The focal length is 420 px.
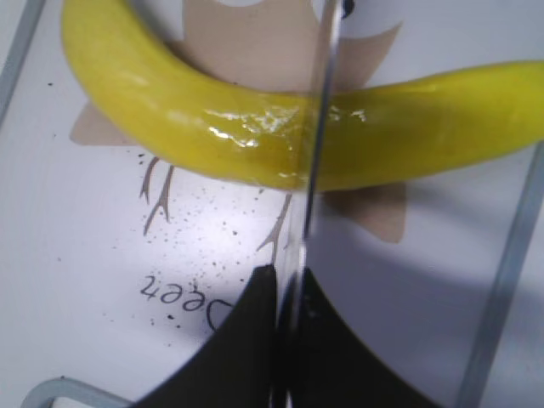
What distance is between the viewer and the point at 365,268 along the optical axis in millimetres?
162

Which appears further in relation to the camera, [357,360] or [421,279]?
[421,279]

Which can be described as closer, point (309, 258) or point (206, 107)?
point (206, 107)

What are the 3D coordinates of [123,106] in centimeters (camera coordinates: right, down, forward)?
(-5.0, -2.8, 14.0)

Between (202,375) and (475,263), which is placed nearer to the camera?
(202,375)

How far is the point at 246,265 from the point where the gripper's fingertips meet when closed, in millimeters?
48

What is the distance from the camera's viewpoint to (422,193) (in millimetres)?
161

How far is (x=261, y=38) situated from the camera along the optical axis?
0.168 m

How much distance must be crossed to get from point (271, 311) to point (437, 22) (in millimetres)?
132

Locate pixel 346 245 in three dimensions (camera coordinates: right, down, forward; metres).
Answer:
(0.028, 0.021, 0.163)

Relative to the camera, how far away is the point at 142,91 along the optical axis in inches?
5.42

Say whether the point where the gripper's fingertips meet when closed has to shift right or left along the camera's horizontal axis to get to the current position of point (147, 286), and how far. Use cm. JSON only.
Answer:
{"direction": "left", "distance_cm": 5.4}

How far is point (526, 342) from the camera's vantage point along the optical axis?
160 mm

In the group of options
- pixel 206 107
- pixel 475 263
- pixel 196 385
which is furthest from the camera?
pixel 475 263

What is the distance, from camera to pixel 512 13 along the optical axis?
160mm

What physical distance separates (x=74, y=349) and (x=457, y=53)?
19.4 centimetres

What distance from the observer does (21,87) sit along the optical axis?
0.582 feet

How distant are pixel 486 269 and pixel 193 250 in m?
0.113

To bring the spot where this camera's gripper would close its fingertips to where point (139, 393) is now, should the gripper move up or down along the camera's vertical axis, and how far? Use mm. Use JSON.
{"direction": "down", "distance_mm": 49}

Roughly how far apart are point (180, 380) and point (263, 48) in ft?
0.439

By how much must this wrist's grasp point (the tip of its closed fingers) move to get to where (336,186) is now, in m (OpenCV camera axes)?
(0.018, -0.034, 0.020)

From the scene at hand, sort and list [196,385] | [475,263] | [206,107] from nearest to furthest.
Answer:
[196,385]
[206,107]
[475,263]

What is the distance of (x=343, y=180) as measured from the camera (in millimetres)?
137

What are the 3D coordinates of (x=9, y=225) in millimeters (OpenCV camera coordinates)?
(-111, 14, 177)

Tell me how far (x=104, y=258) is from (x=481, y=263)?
0.487 ft

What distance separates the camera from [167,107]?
5.37 inches
